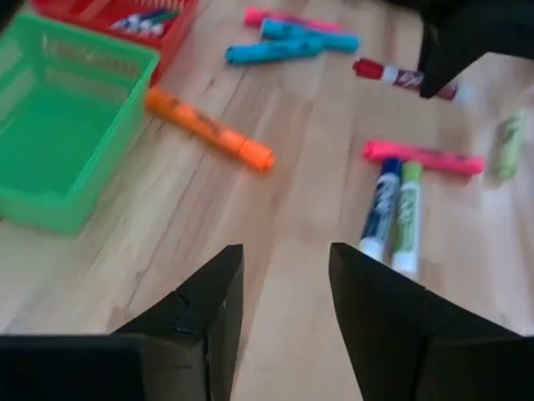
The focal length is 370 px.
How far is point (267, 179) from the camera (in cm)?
30.7
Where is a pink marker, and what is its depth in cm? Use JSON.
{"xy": [435, 160], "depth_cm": 34.6}
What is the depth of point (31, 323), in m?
0.208
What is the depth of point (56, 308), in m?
0.215
